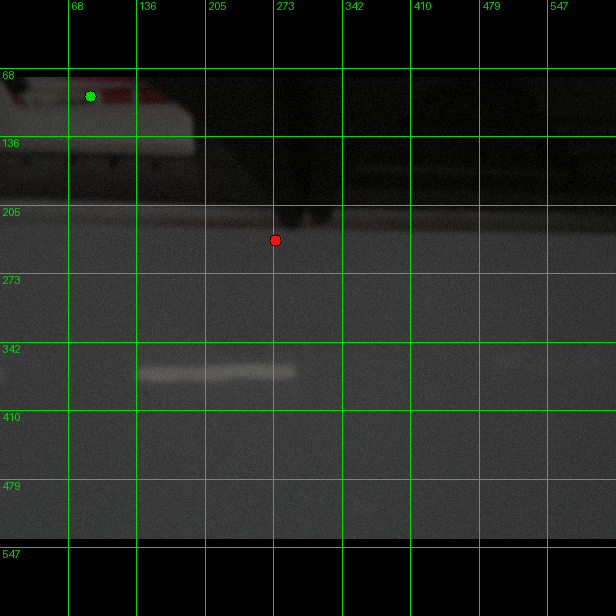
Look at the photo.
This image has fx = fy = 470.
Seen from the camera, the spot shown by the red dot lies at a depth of 38.3 cm.
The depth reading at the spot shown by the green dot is 44.1 cm.
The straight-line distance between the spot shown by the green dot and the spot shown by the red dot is 23.2 cm.
